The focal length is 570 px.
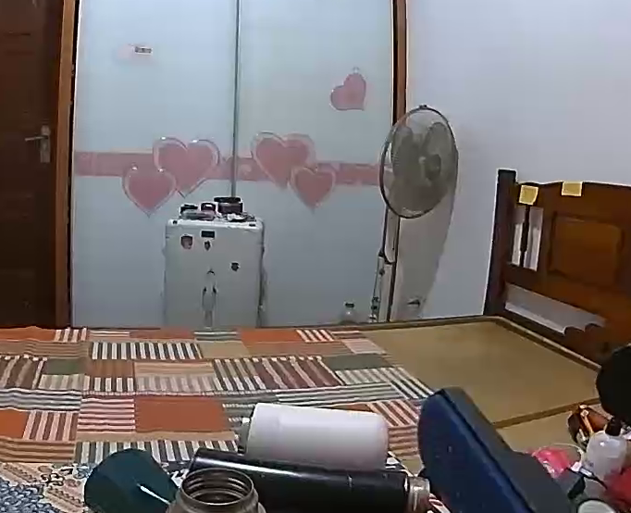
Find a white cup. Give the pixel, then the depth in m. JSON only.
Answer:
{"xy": [316, 437], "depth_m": 0.510}

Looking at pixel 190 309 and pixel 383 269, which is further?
pixel 383 269

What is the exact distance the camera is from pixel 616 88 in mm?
1448

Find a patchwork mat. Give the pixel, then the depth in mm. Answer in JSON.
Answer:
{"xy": [184, 375], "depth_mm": 1280}

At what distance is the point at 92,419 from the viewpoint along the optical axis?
39.63 inches

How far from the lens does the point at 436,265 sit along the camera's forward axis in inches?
96.86

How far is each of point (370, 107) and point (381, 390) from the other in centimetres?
163.9

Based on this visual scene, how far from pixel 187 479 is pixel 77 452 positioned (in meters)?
0.673

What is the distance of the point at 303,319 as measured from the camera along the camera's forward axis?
2635 mm

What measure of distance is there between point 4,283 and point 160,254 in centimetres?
101.1

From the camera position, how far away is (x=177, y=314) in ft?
6.852

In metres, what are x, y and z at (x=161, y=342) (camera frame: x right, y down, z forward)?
(-0.414, 0.236, 1.500)

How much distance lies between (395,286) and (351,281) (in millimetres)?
213

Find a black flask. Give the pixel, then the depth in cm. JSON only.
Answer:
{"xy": [304, 494], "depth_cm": 44.7}

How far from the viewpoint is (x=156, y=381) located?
1.234 m

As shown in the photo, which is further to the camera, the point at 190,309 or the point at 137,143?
the point at 137,143

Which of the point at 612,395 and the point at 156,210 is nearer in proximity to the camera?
the point at 612,395

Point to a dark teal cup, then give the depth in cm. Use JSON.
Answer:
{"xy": [128, 490], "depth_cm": 40.4}

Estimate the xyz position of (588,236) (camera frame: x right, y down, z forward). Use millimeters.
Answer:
(837, -49, 1583)

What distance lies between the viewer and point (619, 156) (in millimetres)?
1468

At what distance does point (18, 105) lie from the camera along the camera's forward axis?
253.8 centimetres
